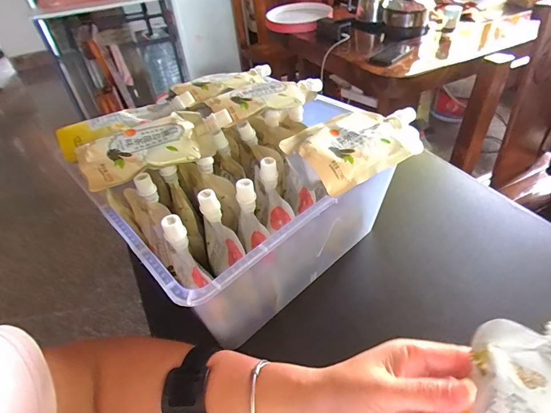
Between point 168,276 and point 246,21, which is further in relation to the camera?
point 246,21

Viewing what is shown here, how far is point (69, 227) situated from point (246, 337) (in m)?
1.703

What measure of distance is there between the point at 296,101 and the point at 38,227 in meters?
1.816

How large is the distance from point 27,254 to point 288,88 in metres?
1.659

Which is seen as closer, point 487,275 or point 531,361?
point 531,361

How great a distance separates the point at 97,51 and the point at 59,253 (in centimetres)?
109.3

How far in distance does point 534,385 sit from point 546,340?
3.4cm

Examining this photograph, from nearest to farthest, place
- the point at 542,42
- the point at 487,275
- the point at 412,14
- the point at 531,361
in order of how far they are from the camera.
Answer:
the point at 531,361, the point at 487,275, the point at 542,42, the point at 412,14

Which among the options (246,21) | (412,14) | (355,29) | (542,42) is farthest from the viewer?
(246,21)

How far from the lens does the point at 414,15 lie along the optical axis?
1165 mm

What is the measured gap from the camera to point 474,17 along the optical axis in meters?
1.327

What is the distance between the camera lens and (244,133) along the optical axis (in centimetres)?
39.8

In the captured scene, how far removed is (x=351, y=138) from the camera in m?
0.331

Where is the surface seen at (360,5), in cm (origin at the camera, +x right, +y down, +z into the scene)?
(33.4, -79.3, 133.6)

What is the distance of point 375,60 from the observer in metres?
1.059

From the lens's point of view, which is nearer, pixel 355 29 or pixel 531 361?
pixel 531 361

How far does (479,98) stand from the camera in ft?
2.720

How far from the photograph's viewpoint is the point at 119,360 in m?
0.289

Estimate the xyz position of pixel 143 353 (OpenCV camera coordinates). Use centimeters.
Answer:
(-11.4, 12.8, 29.4)

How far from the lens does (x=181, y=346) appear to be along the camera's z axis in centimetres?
30.1

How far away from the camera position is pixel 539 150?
3.662 feet

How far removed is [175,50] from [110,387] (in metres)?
2.544

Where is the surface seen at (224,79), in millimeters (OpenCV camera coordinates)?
(-69, -175, 464)
